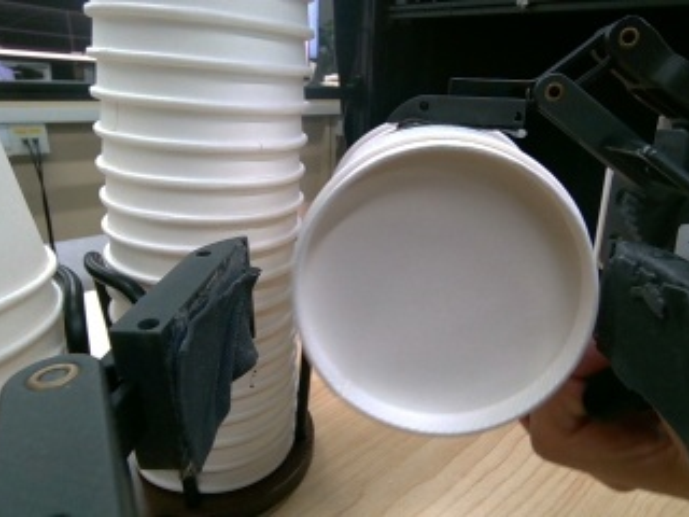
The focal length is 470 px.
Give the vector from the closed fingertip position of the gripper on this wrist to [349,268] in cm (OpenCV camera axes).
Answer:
(-1.7, -0.5, -0.7)

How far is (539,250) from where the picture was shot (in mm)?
99

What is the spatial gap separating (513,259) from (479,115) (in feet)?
0.182

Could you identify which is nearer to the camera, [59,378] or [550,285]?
[59,378]

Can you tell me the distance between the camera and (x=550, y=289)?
0.331ft

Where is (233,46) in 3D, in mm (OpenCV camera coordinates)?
(-39, -75, 167)

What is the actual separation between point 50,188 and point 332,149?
102.0 cm

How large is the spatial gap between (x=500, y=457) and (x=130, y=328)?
10.27 inches

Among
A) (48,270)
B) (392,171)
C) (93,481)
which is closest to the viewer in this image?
(93,481)

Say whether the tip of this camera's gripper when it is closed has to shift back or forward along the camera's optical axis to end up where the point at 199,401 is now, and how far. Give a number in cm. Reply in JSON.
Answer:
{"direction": "back", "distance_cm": 3.2}

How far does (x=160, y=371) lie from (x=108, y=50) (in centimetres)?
14.3

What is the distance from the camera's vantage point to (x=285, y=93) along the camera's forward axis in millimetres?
187

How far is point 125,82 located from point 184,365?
5.40 inches

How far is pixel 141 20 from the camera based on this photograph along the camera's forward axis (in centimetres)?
16.2

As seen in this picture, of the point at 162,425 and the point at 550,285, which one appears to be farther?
the point at 550,285

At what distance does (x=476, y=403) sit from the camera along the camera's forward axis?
105 millimetres

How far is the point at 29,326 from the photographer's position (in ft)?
0.522

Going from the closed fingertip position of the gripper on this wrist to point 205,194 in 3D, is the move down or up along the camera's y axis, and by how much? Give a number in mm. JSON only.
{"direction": "up", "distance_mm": 32}

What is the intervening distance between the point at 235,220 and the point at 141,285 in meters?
0.048

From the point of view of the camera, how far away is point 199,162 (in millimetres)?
178

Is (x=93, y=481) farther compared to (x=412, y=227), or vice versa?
(x=412, y=227)

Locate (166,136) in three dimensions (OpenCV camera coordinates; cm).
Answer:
(-6.4, -4.4, 17.5)

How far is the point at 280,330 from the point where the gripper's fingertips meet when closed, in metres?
0.126

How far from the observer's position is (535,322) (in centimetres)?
10.3

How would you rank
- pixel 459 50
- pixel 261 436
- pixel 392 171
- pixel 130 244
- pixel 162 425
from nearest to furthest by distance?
pixel 162 425 < pixel 392 171 < pixel 130 244 < pixel 261 436 < pixel 459 50

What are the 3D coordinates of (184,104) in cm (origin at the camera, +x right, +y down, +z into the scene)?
(-5.6, -5.4, 16.8)

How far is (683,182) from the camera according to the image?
11.8 cm
